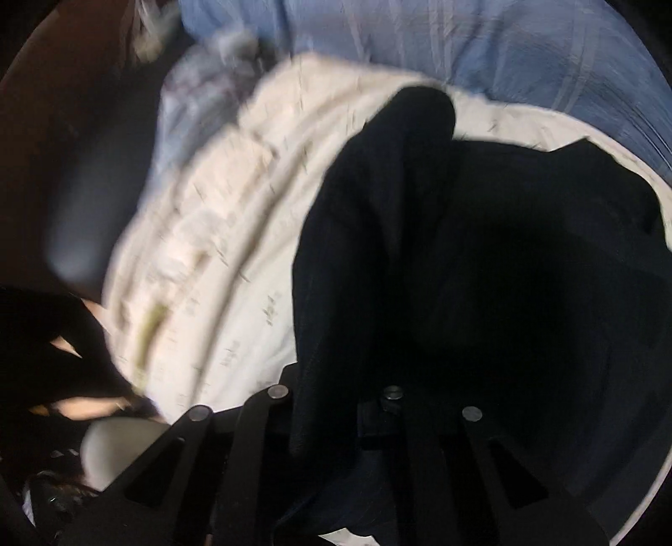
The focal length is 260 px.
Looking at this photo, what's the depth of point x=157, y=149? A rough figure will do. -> 24 cm
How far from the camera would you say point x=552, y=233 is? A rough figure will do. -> 12 cm
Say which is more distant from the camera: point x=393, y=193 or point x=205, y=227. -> point x=205, y=227
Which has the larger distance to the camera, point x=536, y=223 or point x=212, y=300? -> point x=212, y=300
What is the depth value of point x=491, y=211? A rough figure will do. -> 13 cm
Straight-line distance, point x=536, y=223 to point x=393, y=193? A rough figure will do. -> 10 cm
